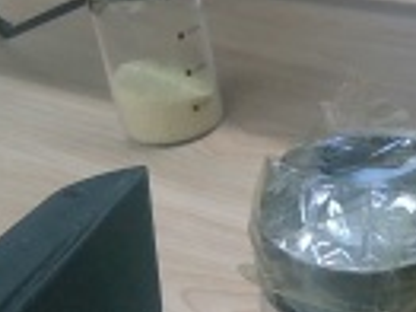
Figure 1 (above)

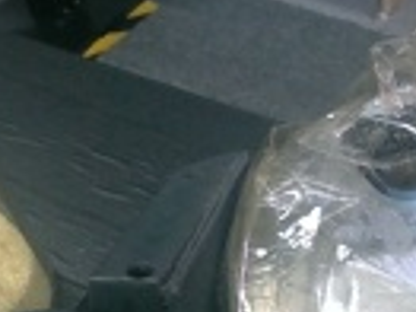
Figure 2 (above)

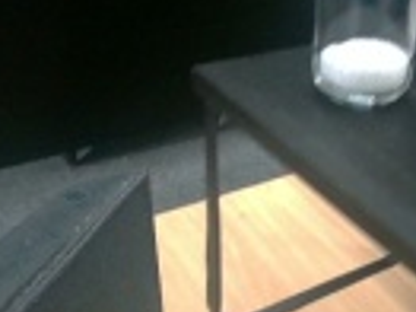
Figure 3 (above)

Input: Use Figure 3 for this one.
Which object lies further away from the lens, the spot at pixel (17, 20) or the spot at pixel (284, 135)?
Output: The spot at pixel (17, 20) is further.
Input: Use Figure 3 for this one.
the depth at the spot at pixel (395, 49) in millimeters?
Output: Its depth is about 374 mm.
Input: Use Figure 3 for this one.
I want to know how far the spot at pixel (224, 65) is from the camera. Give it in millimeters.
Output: I'd estimate 460 mm.
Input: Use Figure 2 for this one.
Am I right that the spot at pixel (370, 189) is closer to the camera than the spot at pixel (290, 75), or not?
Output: yes
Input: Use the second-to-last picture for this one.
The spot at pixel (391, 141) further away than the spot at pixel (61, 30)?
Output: no
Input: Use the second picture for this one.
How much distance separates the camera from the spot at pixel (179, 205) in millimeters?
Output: That's 91 mm.
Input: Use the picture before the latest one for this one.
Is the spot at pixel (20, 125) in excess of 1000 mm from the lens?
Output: no
